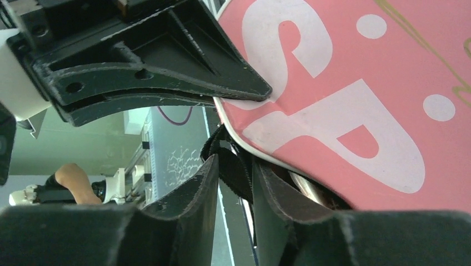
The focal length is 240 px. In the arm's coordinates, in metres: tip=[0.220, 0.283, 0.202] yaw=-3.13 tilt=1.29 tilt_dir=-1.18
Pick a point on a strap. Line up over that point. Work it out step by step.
Strap: at (234, 164)
Spot straight below the gripper: (235, 160)
Offset right in the picture: about 0.003 m
Offset up in the picture: about -0.004 m
Picture right, in the arm's axes = (cos(yaw), sin(yaw)) = (cos(-3.13), sin(-3.13)) = (-1.000, -0.012)
Picture up, in the arm's axes = (-sin(yaw), cos(yaw)) = (0.012, -1.000)
Move = offset right * picture right + offset up * picture up = 0.003 * (-1.000, -0.012) + (-0.004) * (0.012, -1.000) = (-0.003, 0.004) m
Target = tip + move = (0.220, 0.283) + (-0.003, 0.004) = (0.217, 0.287) m
Length of the move = sqrt((-0.003)^2 + 0.004^2) = 0.005 m
Already lined up (within 0.02 m)? 0.005 < 0.02, so yes
